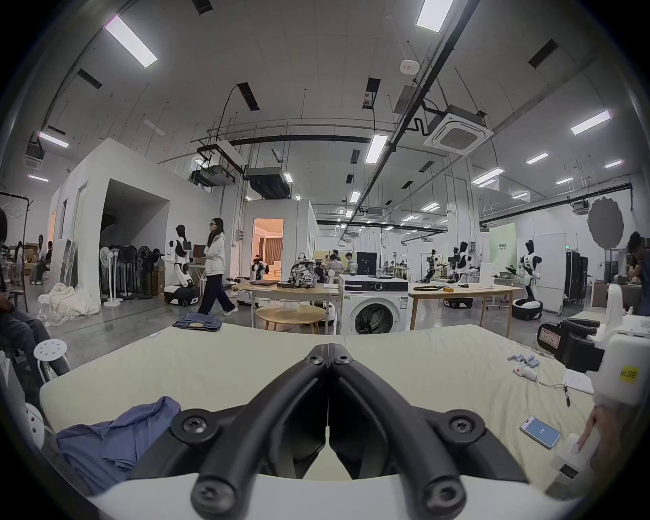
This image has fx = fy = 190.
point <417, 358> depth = 0.768 m.
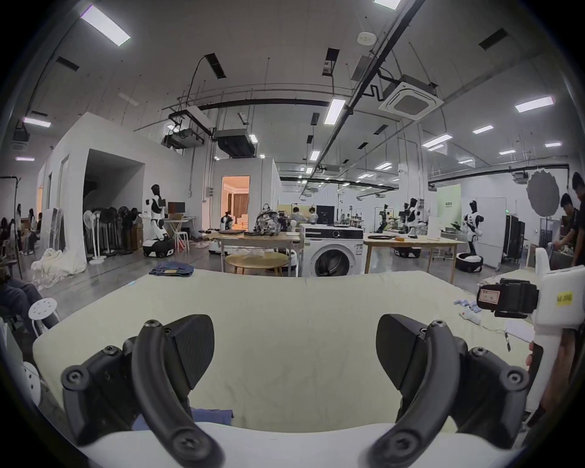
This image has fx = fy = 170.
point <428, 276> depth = 1.025 m.
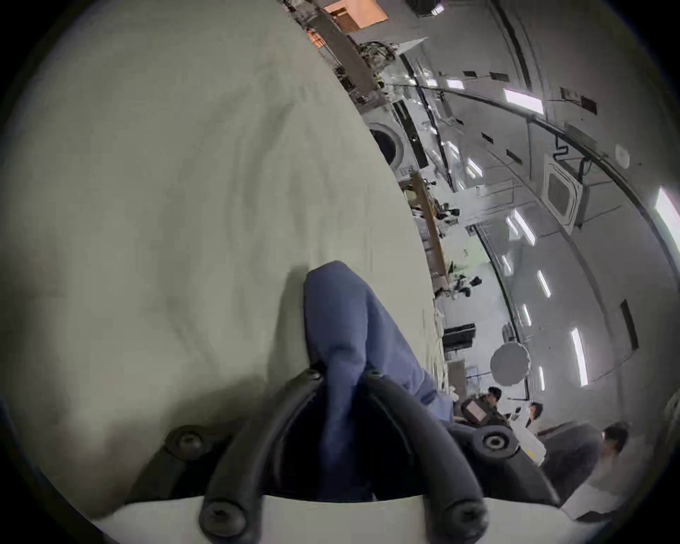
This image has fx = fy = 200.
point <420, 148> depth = 1.268 m.
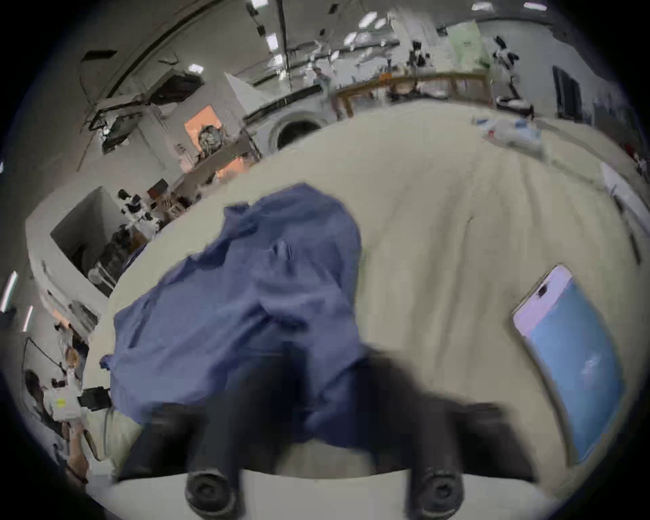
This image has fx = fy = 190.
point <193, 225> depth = 0.525 m.
